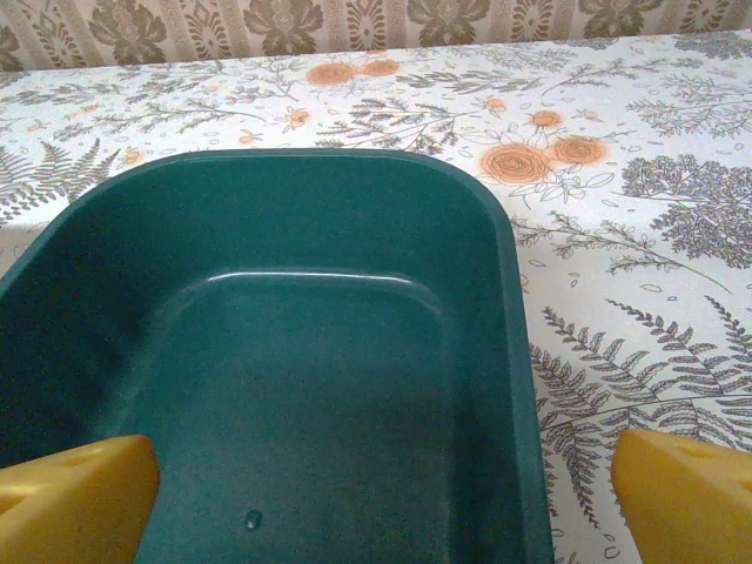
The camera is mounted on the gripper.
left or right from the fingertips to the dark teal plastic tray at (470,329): right
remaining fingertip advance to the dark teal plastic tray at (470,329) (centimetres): 7.9
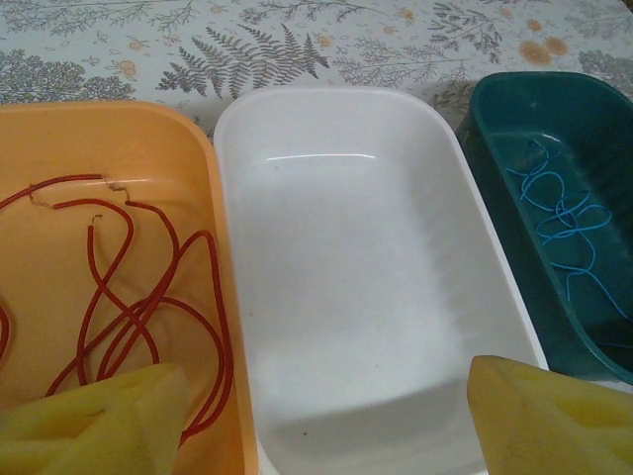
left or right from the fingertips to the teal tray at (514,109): right
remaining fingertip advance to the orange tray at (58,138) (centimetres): 16.0
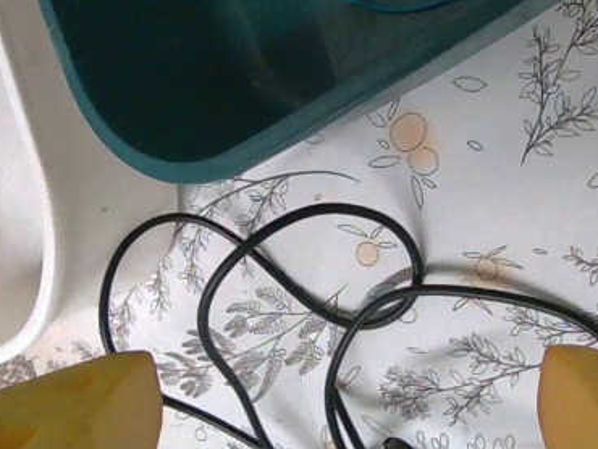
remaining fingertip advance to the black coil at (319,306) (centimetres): 10.2
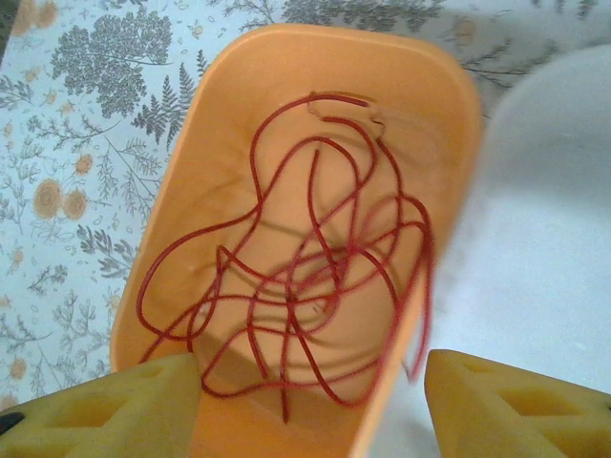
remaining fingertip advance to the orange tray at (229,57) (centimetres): 17.1
